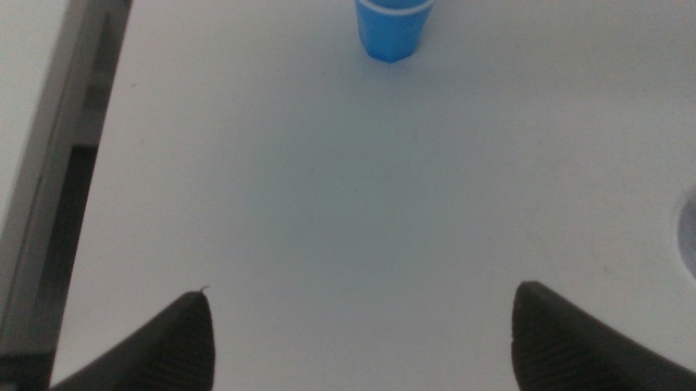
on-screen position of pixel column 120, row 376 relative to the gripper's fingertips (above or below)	below
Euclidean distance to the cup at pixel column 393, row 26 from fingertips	11in
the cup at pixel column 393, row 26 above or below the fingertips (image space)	above
